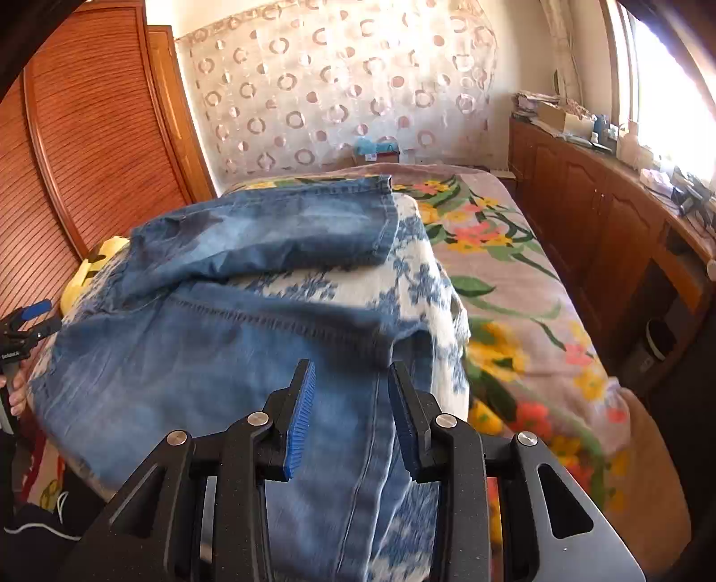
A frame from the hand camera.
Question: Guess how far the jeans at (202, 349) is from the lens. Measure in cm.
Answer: I'd say 20.0 cm.

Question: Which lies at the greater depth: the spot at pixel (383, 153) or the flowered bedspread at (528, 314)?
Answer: Looks like the spot at pixel (383, 153).

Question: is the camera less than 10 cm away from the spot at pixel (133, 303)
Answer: no

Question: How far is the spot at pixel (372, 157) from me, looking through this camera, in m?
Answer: I'd estimate 1.722 m.

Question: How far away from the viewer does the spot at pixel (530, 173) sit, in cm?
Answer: Close to 142.0 cm.

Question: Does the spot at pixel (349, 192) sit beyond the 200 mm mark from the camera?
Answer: yes

